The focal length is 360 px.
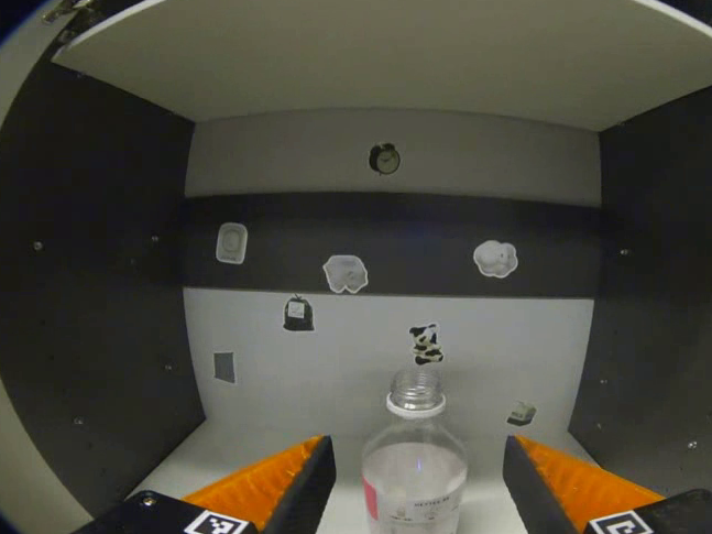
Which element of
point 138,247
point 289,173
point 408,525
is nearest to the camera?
point 408,525

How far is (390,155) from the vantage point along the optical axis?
0.356 m

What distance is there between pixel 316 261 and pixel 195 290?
161 millimetres

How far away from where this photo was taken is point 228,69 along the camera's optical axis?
0.253 metres

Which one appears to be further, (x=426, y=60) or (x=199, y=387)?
(x=199, y=387)

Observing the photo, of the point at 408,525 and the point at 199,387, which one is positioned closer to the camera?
the point at 408,525

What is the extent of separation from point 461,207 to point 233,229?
253 millimetres

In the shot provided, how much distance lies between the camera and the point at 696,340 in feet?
0.525

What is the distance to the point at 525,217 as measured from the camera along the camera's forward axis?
0.338 meters

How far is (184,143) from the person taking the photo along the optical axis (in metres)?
0.371

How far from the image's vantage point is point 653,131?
0.215 meters

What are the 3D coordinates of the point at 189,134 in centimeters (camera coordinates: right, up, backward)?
(-21.5, 18.6, -37.8)

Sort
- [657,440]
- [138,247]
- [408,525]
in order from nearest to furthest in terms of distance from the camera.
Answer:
[408,525] → [657,440] → [138,247]

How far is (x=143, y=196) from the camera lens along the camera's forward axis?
31.0 centimetres

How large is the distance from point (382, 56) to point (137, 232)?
0.945ft

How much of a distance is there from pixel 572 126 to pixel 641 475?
0.424 metres

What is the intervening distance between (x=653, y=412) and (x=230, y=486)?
1.033 feet

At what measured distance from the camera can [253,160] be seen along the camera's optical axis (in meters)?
0.377

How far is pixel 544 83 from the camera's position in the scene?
0.236 meters

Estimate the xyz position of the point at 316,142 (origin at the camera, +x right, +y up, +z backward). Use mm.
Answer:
(-48, 155, -366)

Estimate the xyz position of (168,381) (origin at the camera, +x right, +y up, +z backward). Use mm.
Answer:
(-224, -142, -348)

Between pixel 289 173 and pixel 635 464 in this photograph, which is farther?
pixel 289 173

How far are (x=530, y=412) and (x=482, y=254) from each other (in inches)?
9.03
